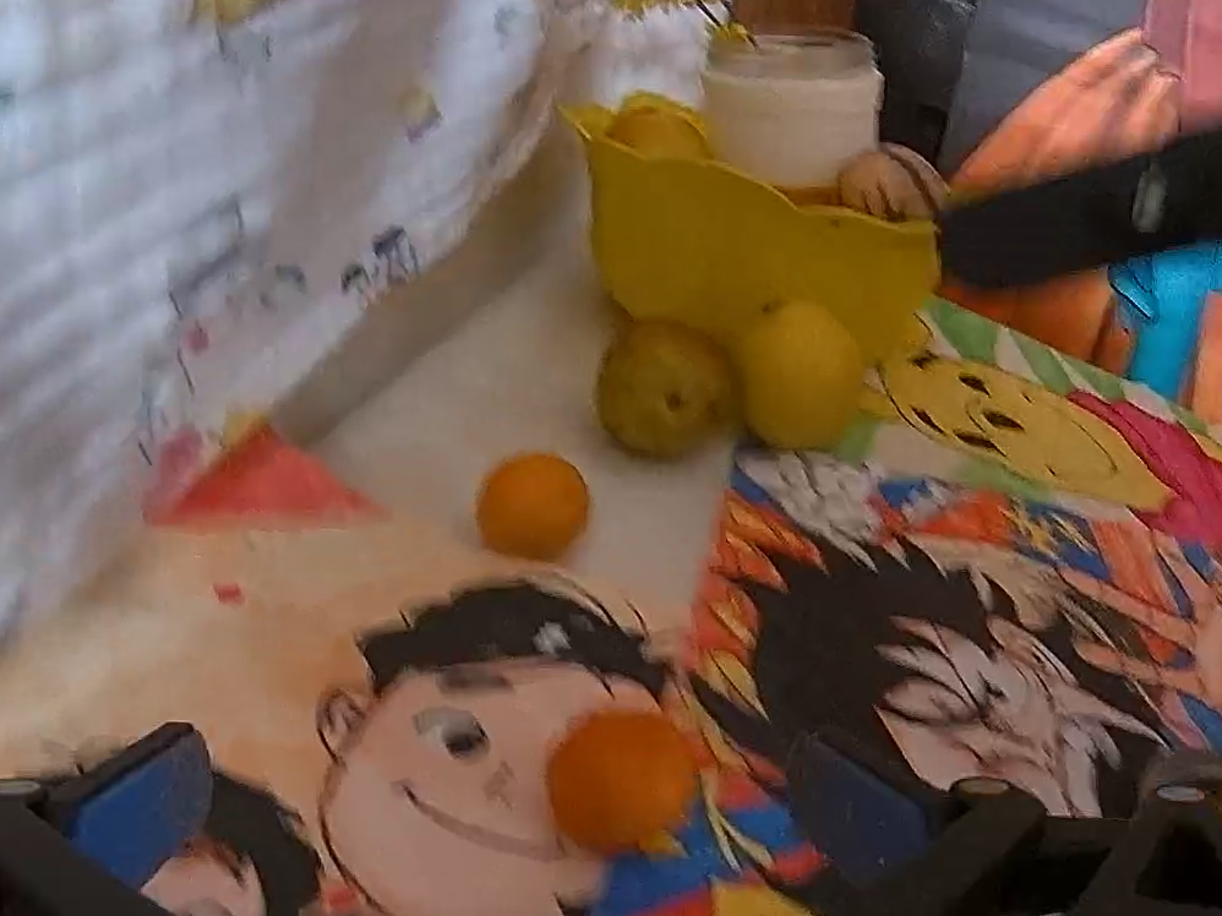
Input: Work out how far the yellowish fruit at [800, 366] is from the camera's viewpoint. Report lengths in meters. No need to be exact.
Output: That's 0.33 m.
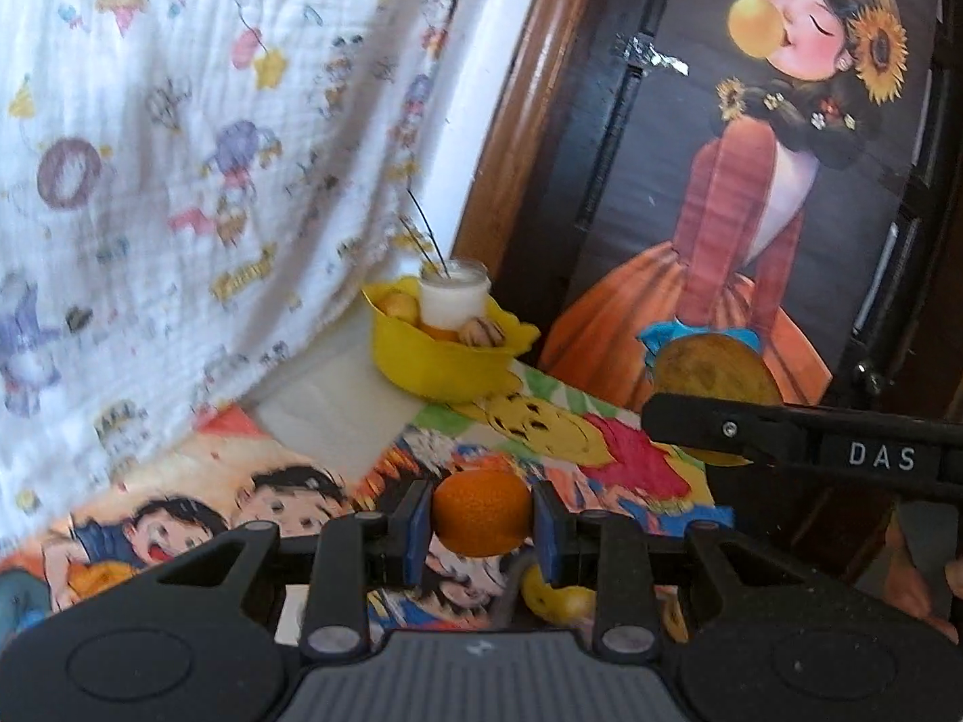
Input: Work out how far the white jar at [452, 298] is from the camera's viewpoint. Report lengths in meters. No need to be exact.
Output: That's 0.55 m.
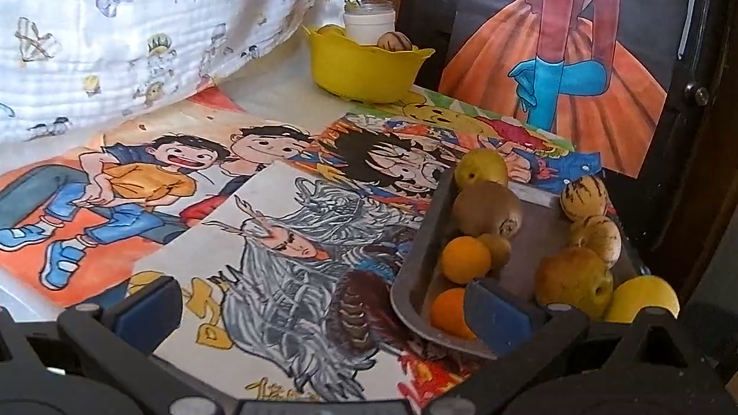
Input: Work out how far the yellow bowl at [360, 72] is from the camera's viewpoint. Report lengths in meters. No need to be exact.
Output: That's 0.64 m.
